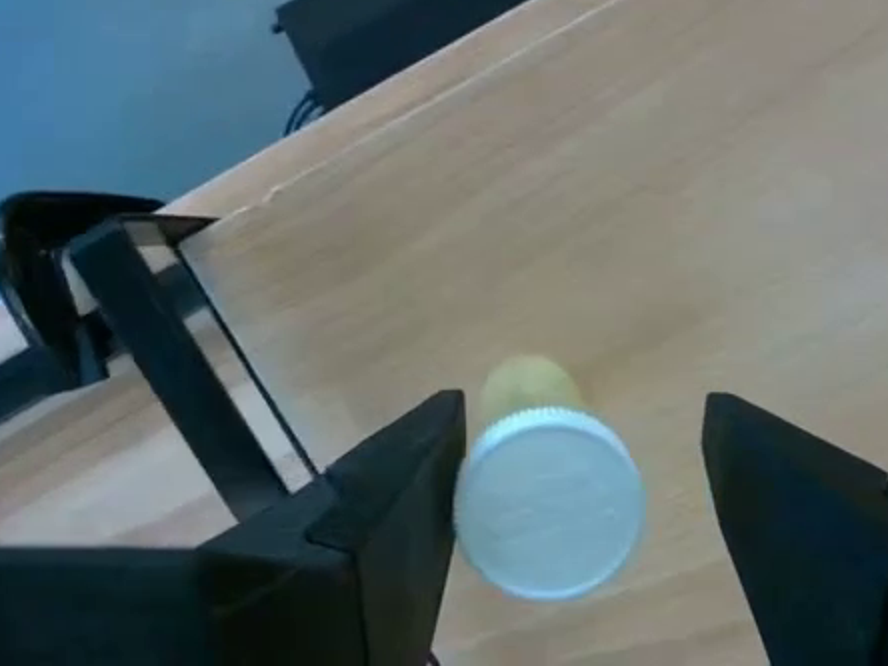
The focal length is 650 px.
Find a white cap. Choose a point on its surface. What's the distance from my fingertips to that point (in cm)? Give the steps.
Where the fingertips would meet: at (598, 424), depth ≈ 11.0 cm
White cap: at (549, 497), depth ≈ 9.1 cm
Ahead = object depth - fingertip depth = 9.1 - 11.0 = -1.9 cm
Right of the fingertips ≈ -0.9 cm
Down from the fingertips ≈ 0.7 cm
Distance = sqrt(ahead^2 + right^2 + down^2) = sqrt((-1.9)^2 + (-0.9)^2 + 0.7^2) = 2.2 cm
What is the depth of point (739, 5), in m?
0.140
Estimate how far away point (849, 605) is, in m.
0.068
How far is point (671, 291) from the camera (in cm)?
14.6
